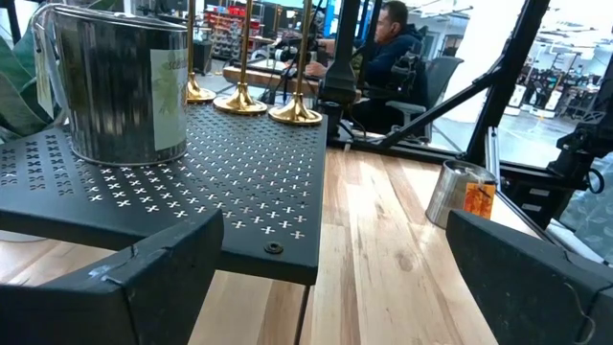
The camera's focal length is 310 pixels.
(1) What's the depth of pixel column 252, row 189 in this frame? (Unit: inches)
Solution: about 8.1in
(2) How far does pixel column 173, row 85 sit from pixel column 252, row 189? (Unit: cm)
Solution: about 8.9cm
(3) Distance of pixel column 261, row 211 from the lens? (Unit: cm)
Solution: about 18.2cm
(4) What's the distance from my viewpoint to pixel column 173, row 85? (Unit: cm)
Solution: about 21.0cm
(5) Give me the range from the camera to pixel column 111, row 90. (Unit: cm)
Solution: about 18.8cm
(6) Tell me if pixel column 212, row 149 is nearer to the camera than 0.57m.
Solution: yes
